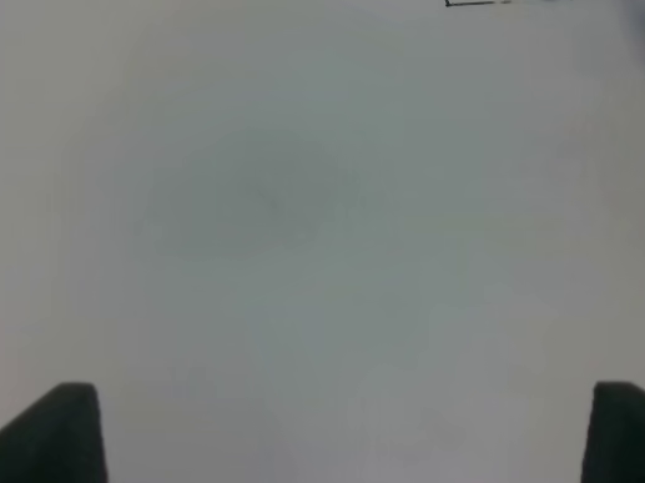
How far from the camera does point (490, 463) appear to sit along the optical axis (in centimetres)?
35.2

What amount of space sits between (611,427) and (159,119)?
1.244 feet

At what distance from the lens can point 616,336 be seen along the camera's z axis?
0.39 metres

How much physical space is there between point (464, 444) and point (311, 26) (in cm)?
28.7

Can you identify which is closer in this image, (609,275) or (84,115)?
(609,275)

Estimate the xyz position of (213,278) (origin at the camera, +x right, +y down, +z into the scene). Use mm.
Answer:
(-56, 19, 393)

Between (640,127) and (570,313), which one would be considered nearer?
(570,313)

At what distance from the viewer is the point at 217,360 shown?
36.9 centimetres

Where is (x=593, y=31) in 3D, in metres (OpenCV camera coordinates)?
(0.185, -0.143, 0.516)

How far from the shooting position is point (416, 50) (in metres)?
0.49

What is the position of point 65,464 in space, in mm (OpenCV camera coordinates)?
(-37, 32, 110)

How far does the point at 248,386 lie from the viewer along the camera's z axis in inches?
14.31

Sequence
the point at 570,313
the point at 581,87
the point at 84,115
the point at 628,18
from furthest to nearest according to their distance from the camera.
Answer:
the point at 628,18, the point at 581,87, the point at 84,115, the point at 570,313

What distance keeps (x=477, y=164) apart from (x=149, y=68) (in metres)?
0.21

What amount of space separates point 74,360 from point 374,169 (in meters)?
0.19

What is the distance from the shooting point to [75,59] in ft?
1.54

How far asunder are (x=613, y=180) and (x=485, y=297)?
0.387 feet

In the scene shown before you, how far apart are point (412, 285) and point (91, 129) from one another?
0.20m

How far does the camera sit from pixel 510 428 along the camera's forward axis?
1.185 ft

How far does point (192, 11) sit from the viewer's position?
0.50 metres

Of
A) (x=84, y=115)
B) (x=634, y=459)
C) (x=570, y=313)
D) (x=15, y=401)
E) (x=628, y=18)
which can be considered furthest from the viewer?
(x=628, y=18)

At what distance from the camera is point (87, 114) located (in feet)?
1.46
